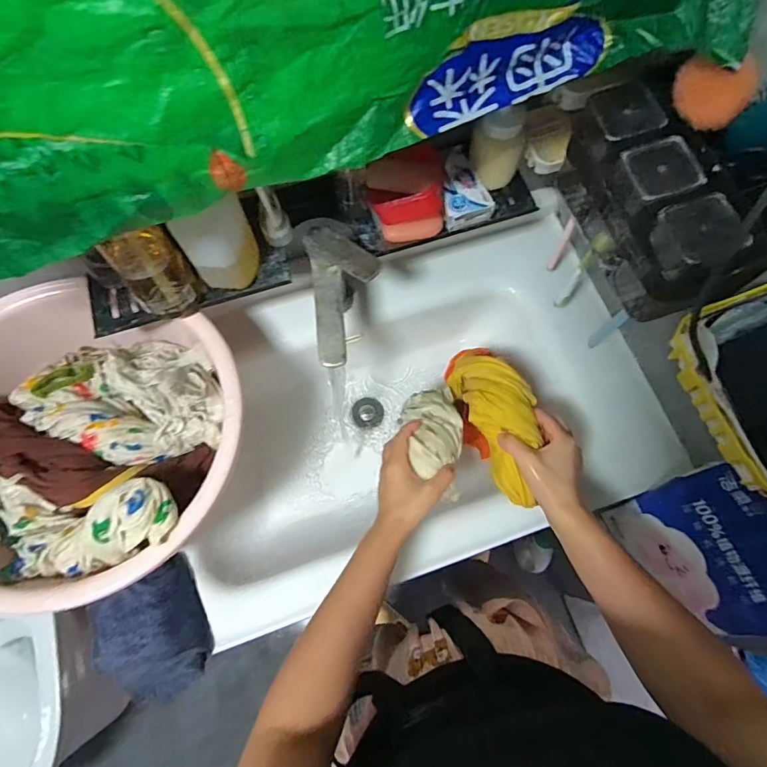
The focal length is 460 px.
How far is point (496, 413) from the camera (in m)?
0.544
